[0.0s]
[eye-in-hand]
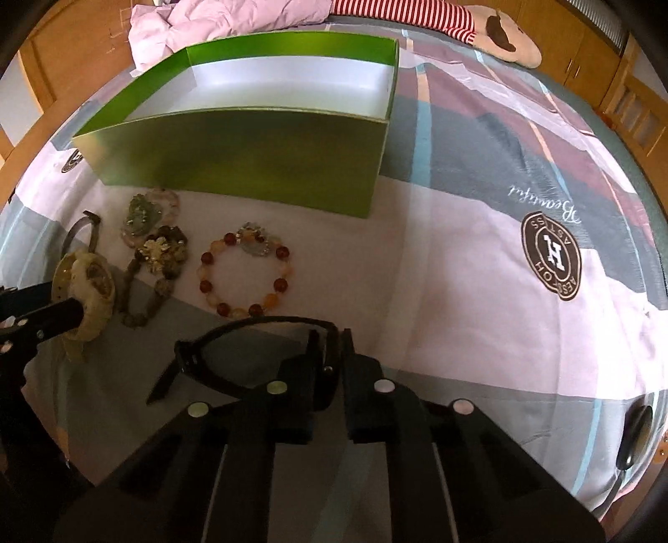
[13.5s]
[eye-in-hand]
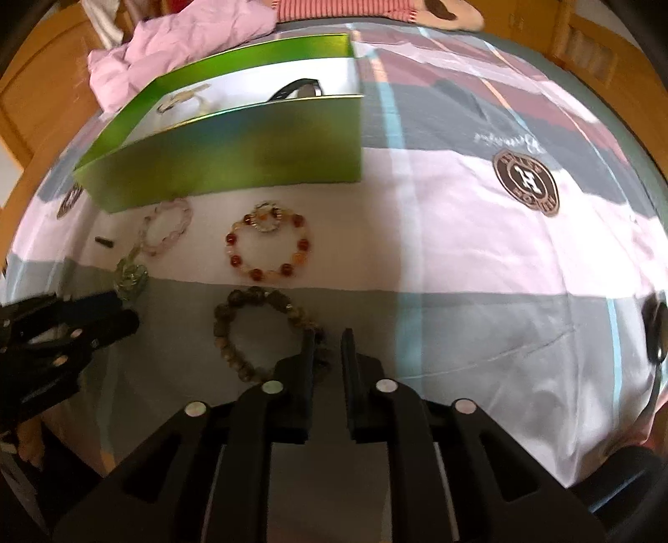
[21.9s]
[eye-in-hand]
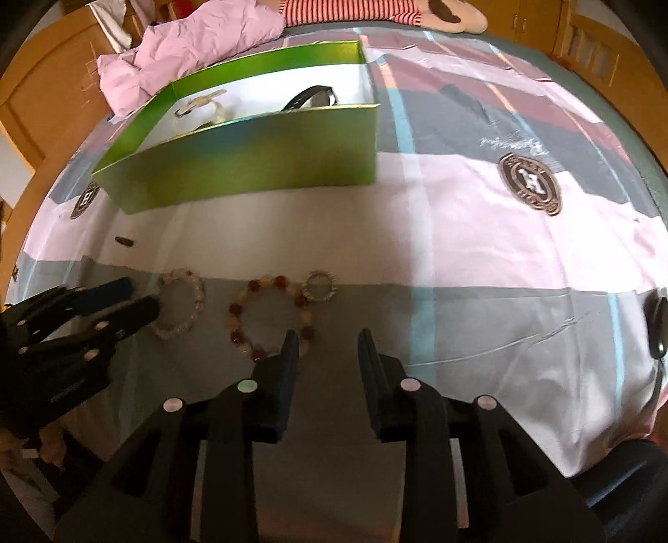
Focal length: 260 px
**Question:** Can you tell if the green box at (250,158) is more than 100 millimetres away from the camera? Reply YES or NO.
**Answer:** YES.

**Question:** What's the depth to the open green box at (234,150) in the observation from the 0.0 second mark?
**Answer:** About 128 millimetres from the camera.

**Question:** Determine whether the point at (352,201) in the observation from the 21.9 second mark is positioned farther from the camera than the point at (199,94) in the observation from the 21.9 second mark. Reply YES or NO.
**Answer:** NO.

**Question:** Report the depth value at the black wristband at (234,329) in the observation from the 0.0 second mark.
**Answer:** Maybe 129 millimetres.

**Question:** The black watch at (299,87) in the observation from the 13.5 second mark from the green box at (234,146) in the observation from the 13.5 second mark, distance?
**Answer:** It comes to 107 millimetres.

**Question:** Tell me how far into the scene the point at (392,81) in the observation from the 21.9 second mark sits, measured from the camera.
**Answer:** About 287 millimetres from the camera.

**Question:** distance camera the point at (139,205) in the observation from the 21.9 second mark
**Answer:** I'd estimate 211 millimetres.

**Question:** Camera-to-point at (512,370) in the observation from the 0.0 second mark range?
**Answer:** Maybe 120 millimetres.

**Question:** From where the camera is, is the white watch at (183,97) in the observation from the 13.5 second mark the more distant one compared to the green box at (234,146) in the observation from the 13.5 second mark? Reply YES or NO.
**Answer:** YES.

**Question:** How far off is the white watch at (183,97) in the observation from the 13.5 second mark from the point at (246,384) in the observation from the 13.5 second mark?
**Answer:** About 277 millimetres.

